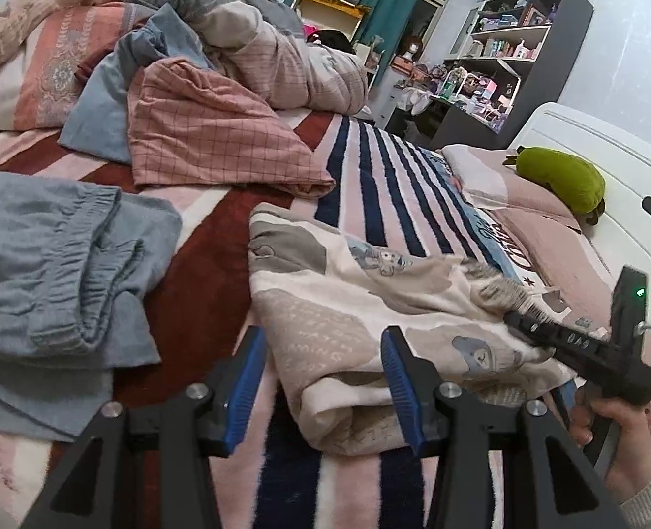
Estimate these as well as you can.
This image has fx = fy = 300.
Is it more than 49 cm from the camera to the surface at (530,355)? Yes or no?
no
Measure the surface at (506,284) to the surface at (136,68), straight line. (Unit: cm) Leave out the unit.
51.9
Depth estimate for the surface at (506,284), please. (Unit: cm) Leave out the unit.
28.1
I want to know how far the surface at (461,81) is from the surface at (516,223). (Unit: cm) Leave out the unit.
176.2
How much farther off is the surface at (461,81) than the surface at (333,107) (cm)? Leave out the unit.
82.8
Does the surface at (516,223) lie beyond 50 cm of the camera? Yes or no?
yes
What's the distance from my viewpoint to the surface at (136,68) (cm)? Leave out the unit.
27.3
